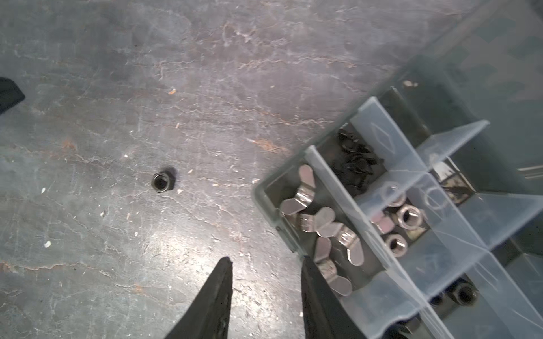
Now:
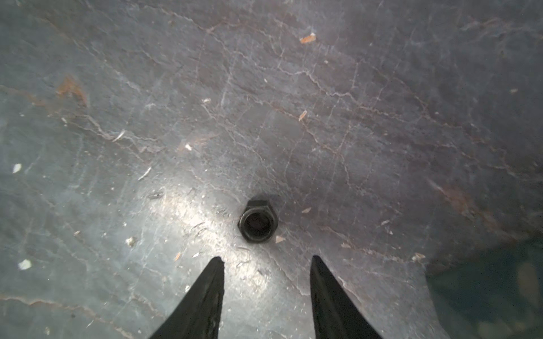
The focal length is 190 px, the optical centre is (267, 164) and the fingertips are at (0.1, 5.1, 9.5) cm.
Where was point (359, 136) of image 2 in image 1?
[206, 127]
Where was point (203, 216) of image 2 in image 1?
[138, 189]
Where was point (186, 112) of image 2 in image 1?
[122, 139]
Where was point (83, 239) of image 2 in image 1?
[78, 220]
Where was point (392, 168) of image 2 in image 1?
[227, 138]
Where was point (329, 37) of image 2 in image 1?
[181, 88]
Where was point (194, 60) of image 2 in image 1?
[123, 115]
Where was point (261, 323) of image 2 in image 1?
[179, 243]
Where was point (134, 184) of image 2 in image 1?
[101, 182]
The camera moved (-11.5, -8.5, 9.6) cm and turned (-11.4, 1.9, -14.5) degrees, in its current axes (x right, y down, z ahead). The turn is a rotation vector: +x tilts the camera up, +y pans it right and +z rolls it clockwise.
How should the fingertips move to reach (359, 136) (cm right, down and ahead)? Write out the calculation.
In image 1: (206, 127)
Lens distortion: small
Corrected for the turn = (206, 127) rotated by (11.4, -1.9, 14.5) degrees = (212, 69)
Parallax in x = 212 - 359 = -147 px
Pixels from centre = 212 - 267 = -55 px
Depth = (focal length * move right - pixels from centre * move ahead) / parallax = (190 * (-11.5) - (-55) * 9.6) / (-147) = (-2185 - (-528)) / (-147) = -1657 / (-147) = 11.3 cm
Right of the camera ≈ 5.4 cm
Down from the camera ≈ -1.5 cm
From the fingertips = (right, down, depth) - fingertips = (5.4, -1.5, 11.3) - (0.1, 5.1, 9.5) = (5.3, -6.6, 1.8) cm
If I closed now, would that point be between the fingertips? no
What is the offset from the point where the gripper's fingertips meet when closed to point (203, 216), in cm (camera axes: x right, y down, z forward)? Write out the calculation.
In image 1: (138, 189)
Lens distortion: small
Corrected for the turn = (138, 189) rotated by (11.4, -1.9, 14.5) degrees = (130, 117)
Parallax in y = 117 - 216 = -99 px
Pixels from centre = 117 - 164 = -47 px
Depth = (focal length * move down - pixels from centre * move ahead) / parallax = (190 * (-8.5) - (-47) * 9.6) / (-99) = (-1615 - (-451.2)) / (-99) = -1163.8 / (-99) = 11.8 cm
Right of the camera ≈ -3.9 cm
Down from the camera ≈ 3.0 cm
From the fingertips = (right, down, depth) - fingertips = (-3.9, 3.0, 11.8) - (0.1, 5.1, 9.5) = (-4.0, -2.1, 2.3) cm
If I closed now, would that point be between the fingertips? no
